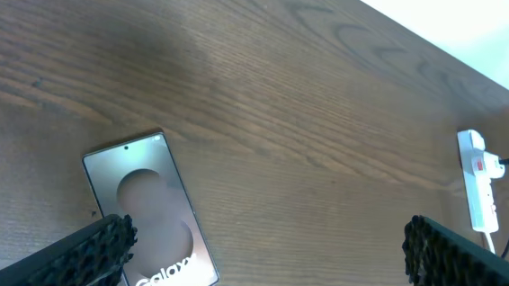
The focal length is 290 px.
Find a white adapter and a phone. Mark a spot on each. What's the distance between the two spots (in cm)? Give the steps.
White adapter: at (484, 168), depth: about 56.0 cm
Phone: at (138, 187), depth: about 27.9 cm
Offset in the image plane: about 54.2 cm
Depth offset = 56.0 - 27.9 = 28.1 cm
Distance = sqrt(offset in the image plane^2 + depth offset^2) = sqrt(54.2^2 + 28.1^2) = 61.1 cm
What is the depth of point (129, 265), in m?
0.27
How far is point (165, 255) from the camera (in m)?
0.28
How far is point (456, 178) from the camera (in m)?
0.59
